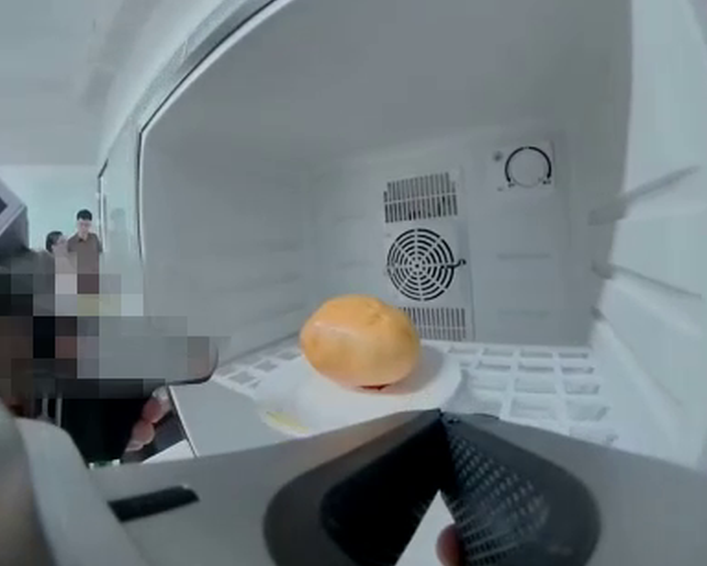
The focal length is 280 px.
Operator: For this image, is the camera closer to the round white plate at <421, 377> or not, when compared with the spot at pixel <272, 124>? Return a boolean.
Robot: true
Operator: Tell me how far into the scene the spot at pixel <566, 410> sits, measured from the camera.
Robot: around 13 centimetres
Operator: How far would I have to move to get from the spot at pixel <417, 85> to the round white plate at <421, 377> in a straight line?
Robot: around 22 centimetres
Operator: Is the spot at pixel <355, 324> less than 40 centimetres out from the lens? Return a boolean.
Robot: true
